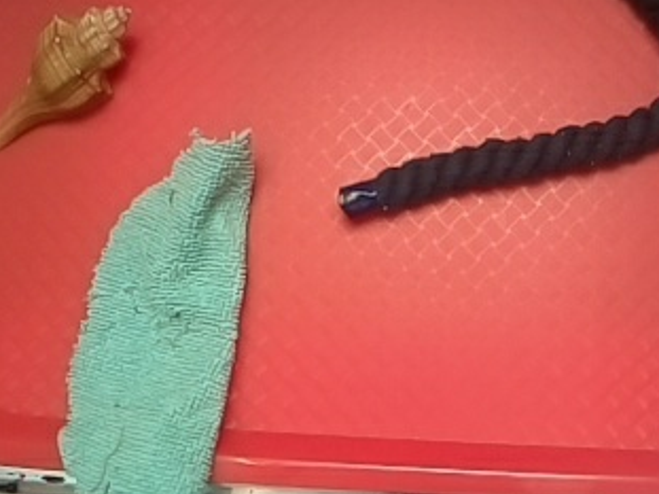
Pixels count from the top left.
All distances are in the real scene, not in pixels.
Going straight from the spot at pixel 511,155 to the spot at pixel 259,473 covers 16.2 centimeters.
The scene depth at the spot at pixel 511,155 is 28.2 centimeters.
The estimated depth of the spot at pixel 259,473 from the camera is 27.2 centimeters.
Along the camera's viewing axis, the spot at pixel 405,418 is 28.0 centimeters out.
